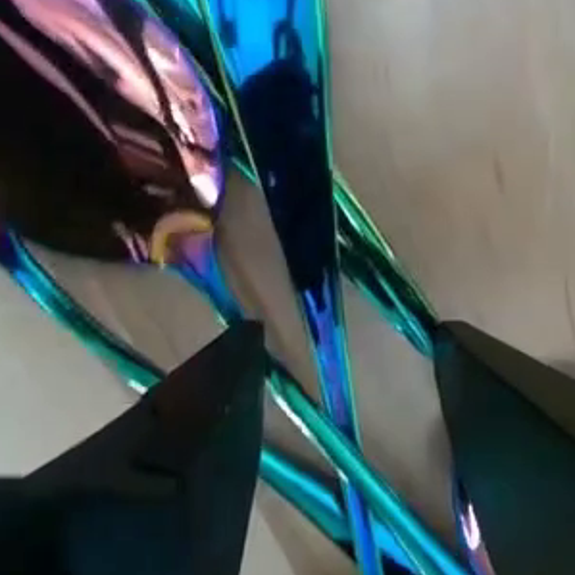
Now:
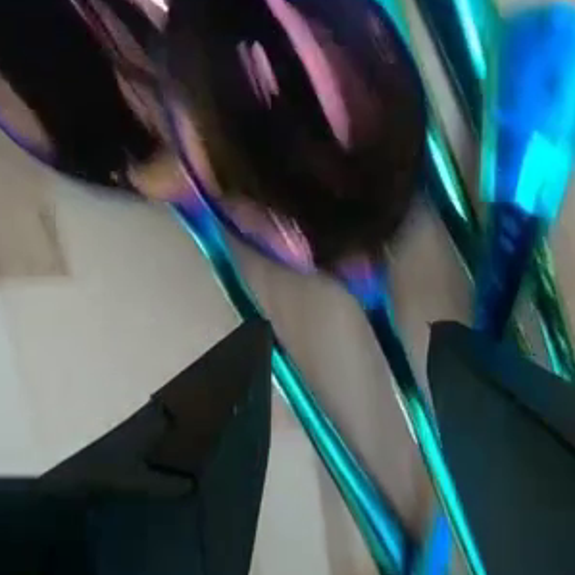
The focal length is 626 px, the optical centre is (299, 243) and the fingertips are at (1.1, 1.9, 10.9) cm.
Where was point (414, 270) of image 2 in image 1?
[245, 232]
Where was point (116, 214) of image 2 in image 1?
out of view
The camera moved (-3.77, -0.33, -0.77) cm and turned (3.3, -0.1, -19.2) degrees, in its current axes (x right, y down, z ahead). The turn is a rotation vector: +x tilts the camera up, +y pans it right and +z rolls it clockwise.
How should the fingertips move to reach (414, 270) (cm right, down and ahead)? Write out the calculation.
Match in image 1: (245, 232)
Lens distortion: small
Without the rotation = (245, 232) rotated by (-3.3, 0.1, 19.2) degrees = (247, 250)
Shift in x = 247 - 414 = -167 px
Pixels from centre = 247 - 299 = -52 px
Depth = (focal length · move right - pixels from centre · move ahead) / shift = (626 · (-3.77) - (-52) · (-0.77)) / (-167) = (-2360.02 - 40.04) / (-167) = -2400.06 / (-167) = 14.4 cm
Right of the camera = (x - centre x) · depth / focal length = (414 - 299) · 14.4 / 626 = 2.6 cm
Down from the camera = (y - centre y) · depth / focal length = (270 - 243) · 14.4 / 626 = 0.6 cm
Offset = (right, down, depth) - fingertips = (2.6, 0.6, 14.4) - (1.1, 1.9, 10.9) = (1.5, -1.3, 3.5) cm
Between the fingers? no
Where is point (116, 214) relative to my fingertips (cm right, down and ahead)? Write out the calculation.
Match in image 1: out of view, so can't triangulate
Depth by eye ≈ 14.1 cm
Right of the camera = (x - centre x) · depth / focal length = (116 - 299) · 14.1 / 626 = -4.1 cm
Down from the camera = (y - centre y) · depth / focal length = (214 - 243) · 14.1 / 626 = -0.7 cm
Offset = (right, down, depth) - fingertips = (-4.1, -0.7, 14.1) - (1.1, 1.9, 10.9) = (-5.2, -2.6, 3.2) cm
Between the fingers? no
